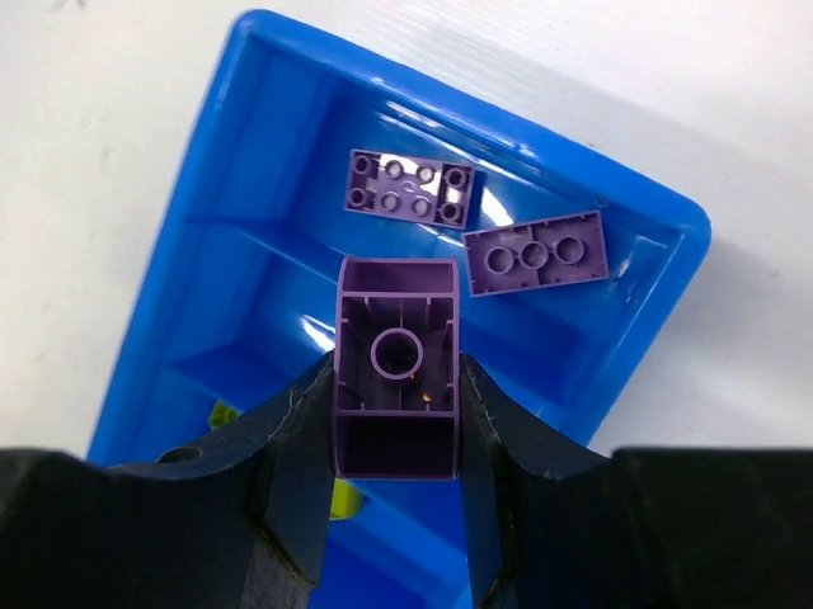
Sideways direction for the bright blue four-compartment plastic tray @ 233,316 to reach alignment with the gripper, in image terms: right.
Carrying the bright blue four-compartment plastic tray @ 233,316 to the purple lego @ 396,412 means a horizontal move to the right in the frame.
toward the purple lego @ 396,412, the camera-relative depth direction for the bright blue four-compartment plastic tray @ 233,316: closer
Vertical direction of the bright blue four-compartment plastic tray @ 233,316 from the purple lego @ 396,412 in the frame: up
